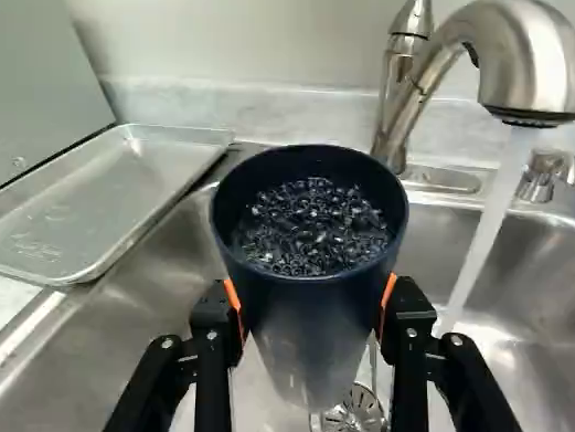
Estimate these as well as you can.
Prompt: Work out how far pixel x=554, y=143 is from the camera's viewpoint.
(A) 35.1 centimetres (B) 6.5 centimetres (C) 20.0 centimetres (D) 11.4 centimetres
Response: (A) 35.1 centimetres

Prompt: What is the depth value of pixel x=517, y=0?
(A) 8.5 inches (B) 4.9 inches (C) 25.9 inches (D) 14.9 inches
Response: (B) 4.9 inches

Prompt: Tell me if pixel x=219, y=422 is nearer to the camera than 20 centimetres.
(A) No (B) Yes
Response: (B) Yes

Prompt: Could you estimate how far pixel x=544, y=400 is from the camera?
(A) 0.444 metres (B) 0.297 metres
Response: (B) 0.297 metres

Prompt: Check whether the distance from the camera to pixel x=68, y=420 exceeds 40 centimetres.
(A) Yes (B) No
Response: (B) No

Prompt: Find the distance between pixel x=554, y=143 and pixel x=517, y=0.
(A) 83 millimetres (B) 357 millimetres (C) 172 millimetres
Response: (B) 357 millimetres

